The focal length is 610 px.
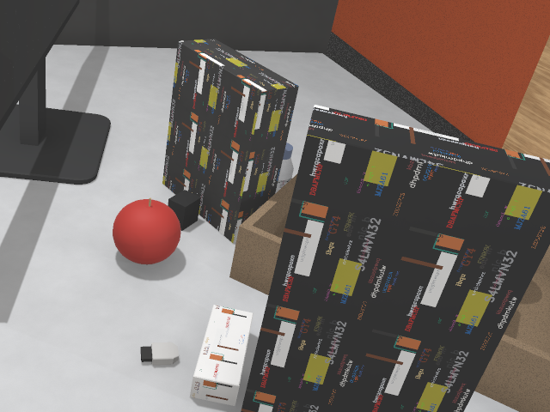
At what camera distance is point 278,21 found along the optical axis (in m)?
1.50

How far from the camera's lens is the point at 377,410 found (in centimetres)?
52.9

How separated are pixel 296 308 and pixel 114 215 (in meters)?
0.40

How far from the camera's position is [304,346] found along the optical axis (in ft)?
1.66

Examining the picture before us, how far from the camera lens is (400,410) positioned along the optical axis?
525mm

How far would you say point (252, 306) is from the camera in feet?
2.29

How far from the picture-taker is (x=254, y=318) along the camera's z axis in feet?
2.24

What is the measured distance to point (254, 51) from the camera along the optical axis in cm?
150.9

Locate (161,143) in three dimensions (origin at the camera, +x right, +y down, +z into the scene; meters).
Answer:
(-0.184, -0.101, 0.998)

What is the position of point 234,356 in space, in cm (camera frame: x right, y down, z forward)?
(-3.9, 14.5, 58.9)

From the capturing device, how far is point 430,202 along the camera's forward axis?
42.3 centimetres

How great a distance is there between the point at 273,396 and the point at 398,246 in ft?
0.62

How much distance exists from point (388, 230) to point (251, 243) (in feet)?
0.94

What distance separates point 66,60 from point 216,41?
21.23 inches

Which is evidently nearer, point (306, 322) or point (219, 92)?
point (306, 322)

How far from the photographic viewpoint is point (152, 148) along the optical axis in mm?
979

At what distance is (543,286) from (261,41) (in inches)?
36.53

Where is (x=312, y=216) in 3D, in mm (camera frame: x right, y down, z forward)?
(27, 8, 442)

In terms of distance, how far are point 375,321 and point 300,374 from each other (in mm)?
88
